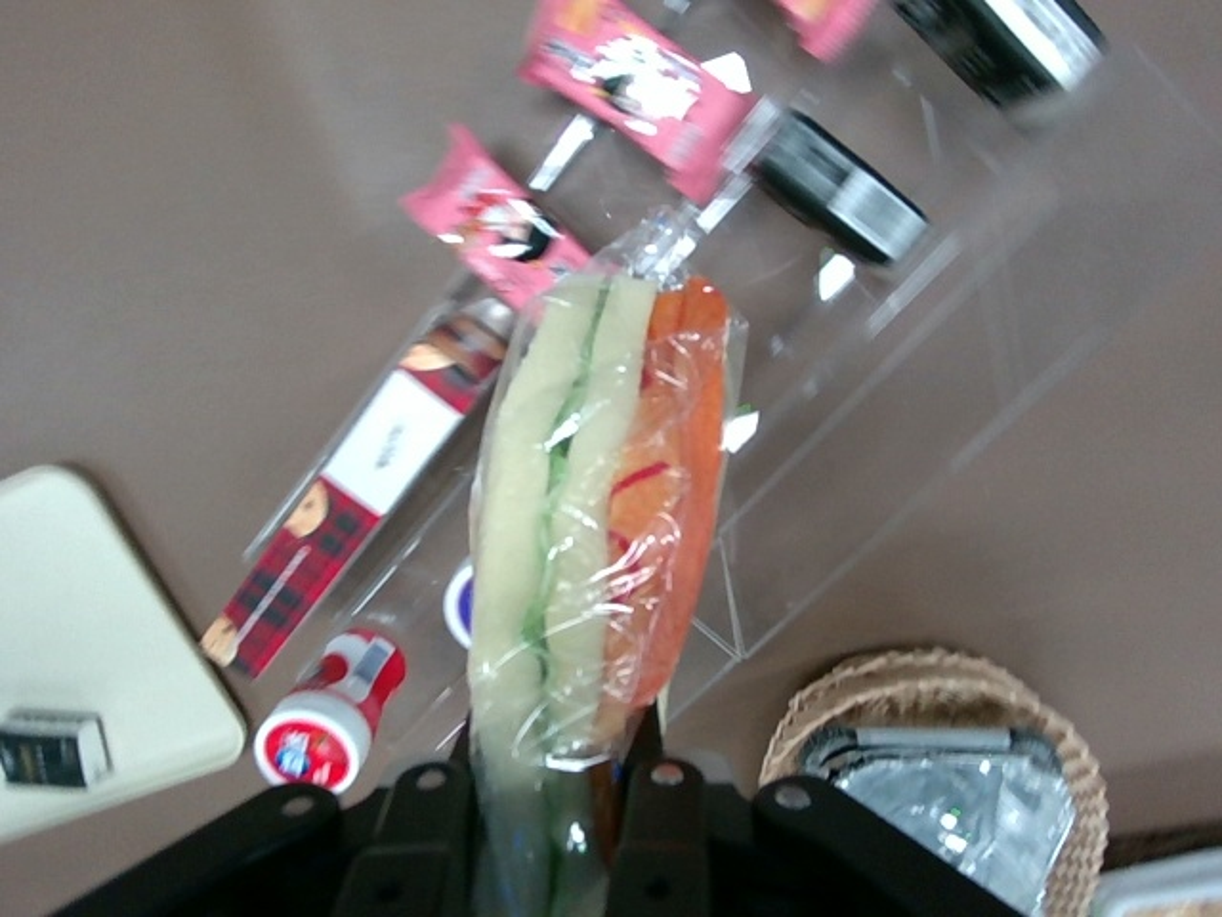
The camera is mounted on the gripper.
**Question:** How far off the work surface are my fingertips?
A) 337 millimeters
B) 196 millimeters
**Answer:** A)

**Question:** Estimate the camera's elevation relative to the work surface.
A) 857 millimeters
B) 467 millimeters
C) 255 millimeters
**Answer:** B)

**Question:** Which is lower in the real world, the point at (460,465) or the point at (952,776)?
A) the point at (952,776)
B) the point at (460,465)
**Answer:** B)

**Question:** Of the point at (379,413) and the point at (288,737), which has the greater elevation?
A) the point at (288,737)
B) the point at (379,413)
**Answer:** A)

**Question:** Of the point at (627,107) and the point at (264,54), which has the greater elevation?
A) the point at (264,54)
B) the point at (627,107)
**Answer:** B)

